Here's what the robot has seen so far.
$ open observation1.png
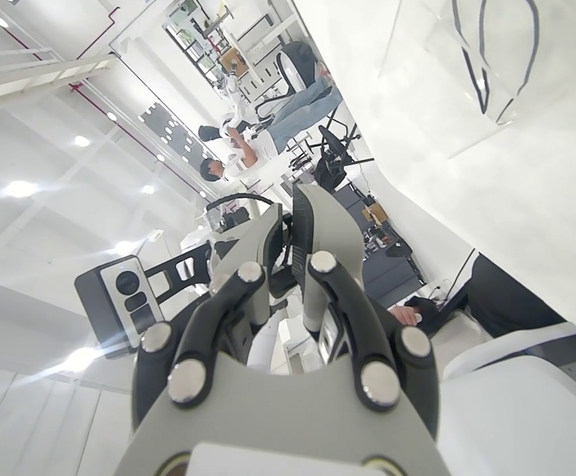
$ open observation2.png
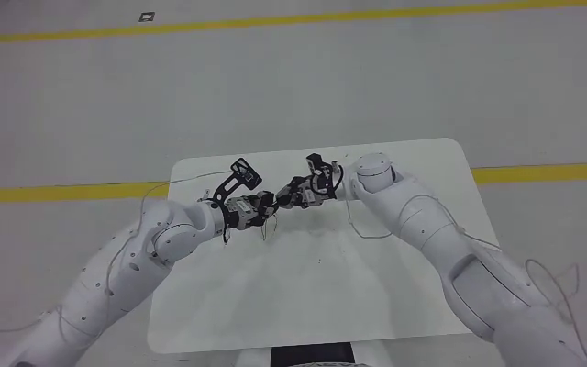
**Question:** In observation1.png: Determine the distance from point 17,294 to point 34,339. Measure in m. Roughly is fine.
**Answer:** 0.6

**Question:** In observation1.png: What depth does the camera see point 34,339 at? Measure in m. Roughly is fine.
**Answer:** 3.4

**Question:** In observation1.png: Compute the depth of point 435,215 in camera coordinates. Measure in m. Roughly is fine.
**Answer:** 0.4

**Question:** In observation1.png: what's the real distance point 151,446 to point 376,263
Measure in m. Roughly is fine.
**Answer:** 5.5

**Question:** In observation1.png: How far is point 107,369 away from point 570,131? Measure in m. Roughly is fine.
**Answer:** 4.7

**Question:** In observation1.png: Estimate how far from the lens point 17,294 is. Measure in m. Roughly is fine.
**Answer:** 3.2

